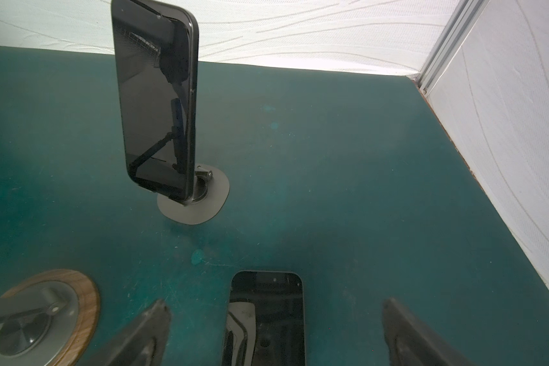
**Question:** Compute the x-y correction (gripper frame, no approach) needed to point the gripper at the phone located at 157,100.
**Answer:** Aligning the claw with the phone located at 157,100 in the gripper's frame takes 9.3 cm to the left and 6.7 cm up.

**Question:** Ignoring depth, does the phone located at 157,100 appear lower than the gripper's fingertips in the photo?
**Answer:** No.

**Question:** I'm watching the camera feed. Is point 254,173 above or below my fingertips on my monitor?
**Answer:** Point 254,173 appears above the fingertips in the photo.

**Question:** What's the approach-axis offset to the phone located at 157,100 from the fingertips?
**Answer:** Depth-wise, along the approach, the phone located at 157,100 lies in front of the fingers by 12.9 cm.

